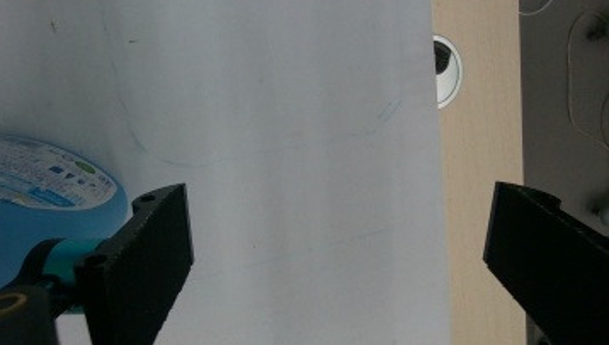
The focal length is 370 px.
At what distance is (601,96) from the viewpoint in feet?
4.03

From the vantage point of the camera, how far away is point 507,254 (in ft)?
0.31

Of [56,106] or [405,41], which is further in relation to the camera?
[405,41]

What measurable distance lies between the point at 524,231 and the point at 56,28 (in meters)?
0.23

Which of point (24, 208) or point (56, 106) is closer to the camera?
point (24, 208)

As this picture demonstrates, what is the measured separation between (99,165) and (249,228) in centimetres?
9.7

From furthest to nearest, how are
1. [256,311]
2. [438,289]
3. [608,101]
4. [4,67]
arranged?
[608,101], [438,289], [256,311], [4,67]

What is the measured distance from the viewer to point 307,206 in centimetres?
25.0

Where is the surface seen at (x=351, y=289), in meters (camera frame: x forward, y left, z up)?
(0.269, -0.034, -0.086)

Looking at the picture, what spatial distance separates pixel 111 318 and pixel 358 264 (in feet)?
0.73

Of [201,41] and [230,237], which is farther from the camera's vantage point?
[230,237]

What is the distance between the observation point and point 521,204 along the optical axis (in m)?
0.09

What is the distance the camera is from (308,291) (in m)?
0.26

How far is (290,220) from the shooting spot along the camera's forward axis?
248 mm

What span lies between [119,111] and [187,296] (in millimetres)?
123

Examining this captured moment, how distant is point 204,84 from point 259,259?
0.12 metres

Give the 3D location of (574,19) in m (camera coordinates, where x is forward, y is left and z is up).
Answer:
(1.152, -0.830, 0.471)

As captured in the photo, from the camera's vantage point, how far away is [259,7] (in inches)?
8.79

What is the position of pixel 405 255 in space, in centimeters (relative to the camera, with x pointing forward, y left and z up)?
(27.8, -7.6, -6.3)

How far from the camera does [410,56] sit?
0.26 m

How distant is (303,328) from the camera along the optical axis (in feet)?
0.86

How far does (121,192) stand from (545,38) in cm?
131.3

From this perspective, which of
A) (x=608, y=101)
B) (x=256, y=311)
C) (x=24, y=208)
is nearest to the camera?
(x=24, y=208)
